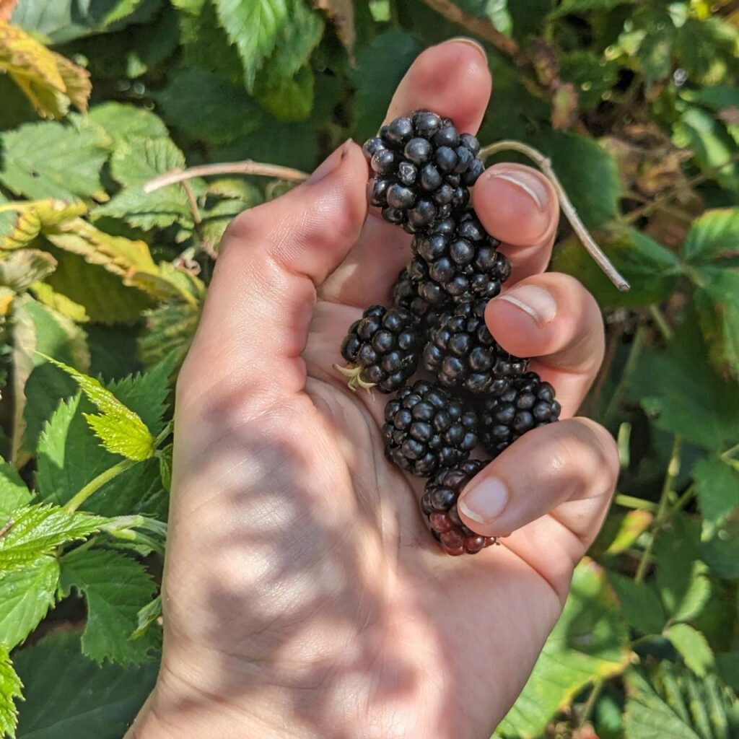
Find the depth of the green leaf at [110, 602]. Round it. Reply in plain English. Estimated at 9 inches.
Tell me: the green stem at [662, 508] or the twig at [226, 169], which is nearer the camera? Reply in plain English. It's the twig.
Could you tell me how far apart the green stem at [662, 508] and the green leaf at [110, 602] really are? Round it. Reply in plain English. Close to 7 inches.
Is the surface at [280, 289] out past 20 inches from the camera? (Y/N) N
Does the cluster of blackberries at [439, 325] appear closer to the camera than the surface at [645, 356] in this picture? (Y/N) Y
How far is the surface at [361, 340] from me, looking through this camera? Round it. Reply in plain English. About 9 inches.
How far away from the viewer does the surface at [71, 252] sit? Round it. Reply in plain English. Somewhere near 10 inches.
